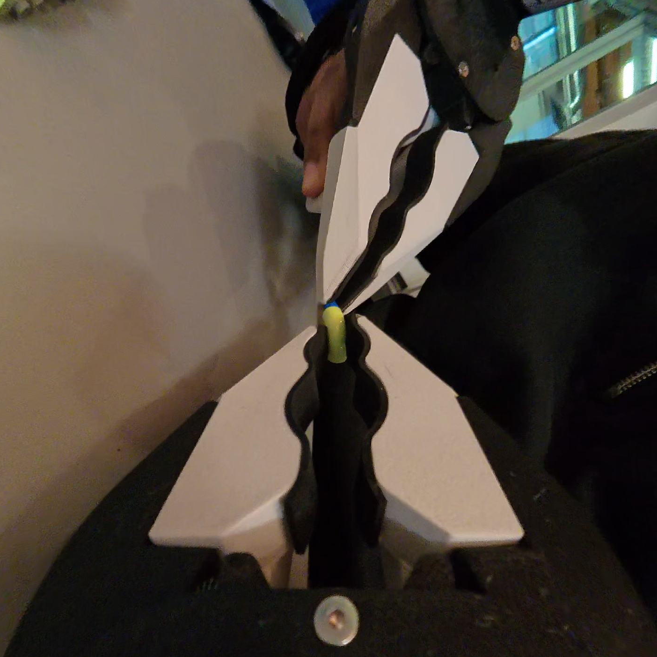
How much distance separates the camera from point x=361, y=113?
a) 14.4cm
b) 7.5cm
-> a
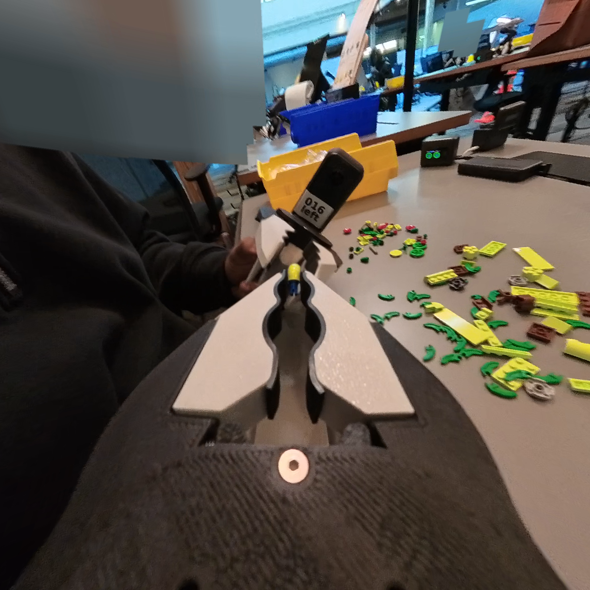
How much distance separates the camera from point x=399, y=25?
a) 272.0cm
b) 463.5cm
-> b
